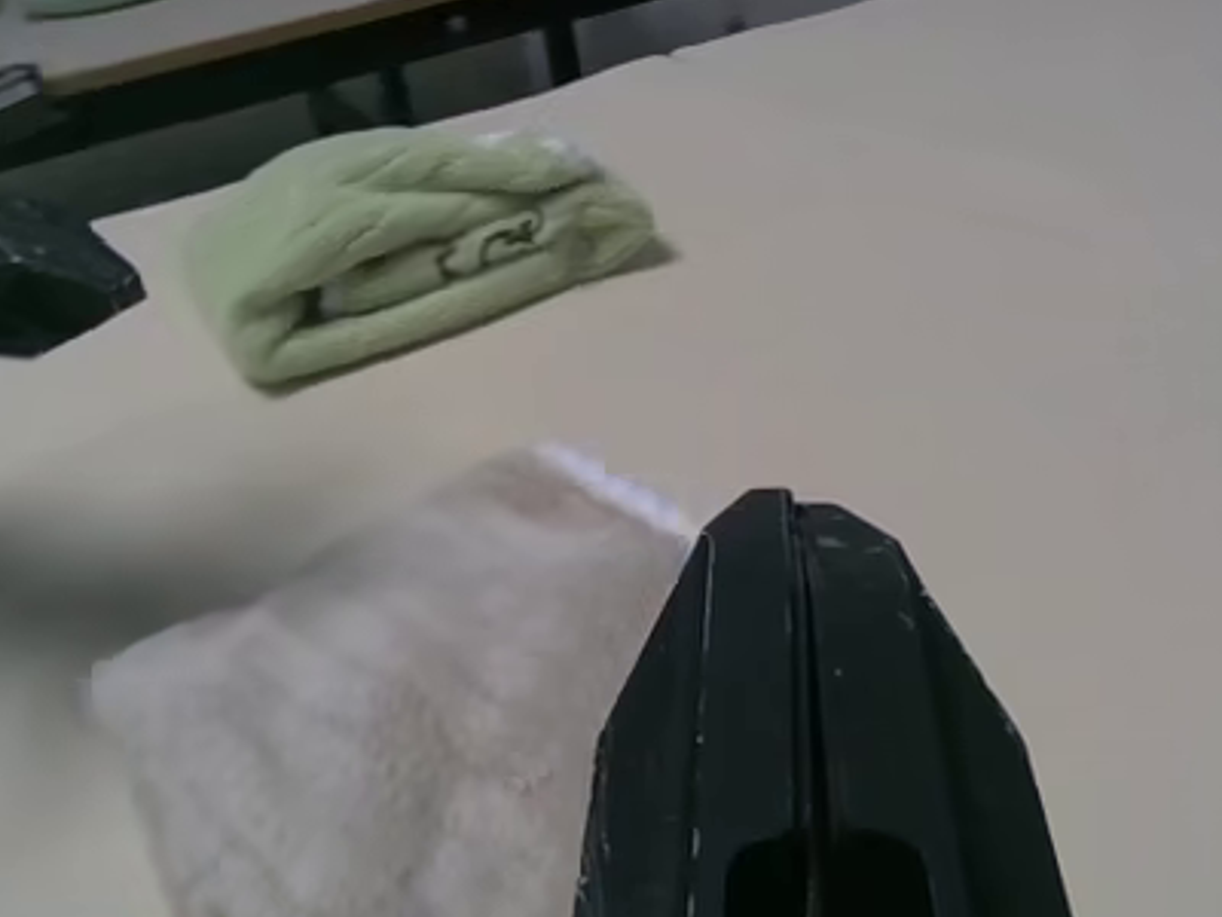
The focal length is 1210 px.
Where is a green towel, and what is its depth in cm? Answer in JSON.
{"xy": [362, 246], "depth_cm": 45.4}
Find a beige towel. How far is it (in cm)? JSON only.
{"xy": [355, 750], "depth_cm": 26.2}
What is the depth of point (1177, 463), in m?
0.333
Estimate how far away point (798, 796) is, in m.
0.082
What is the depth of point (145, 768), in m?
0.275
